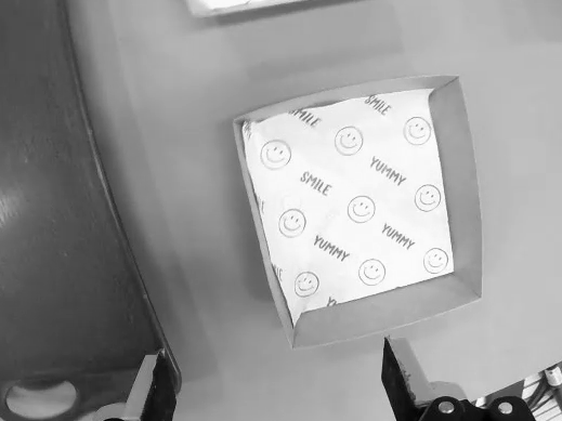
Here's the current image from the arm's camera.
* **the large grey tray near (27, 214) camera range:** 0.227 m
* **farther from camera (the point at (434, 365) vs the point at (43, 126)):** the point at (434, 365)
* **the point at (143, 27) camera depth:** 0.211 m
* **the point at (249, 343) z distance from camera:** 0.261 m
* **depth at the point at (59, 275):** 0.238 m
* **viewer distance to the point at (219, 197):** 0.237 m
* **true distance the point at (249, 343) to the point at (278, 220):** 0.091 m
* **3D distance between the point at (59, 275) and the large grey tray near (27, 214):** 0.047 m
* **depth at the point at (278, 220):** 0.242 m
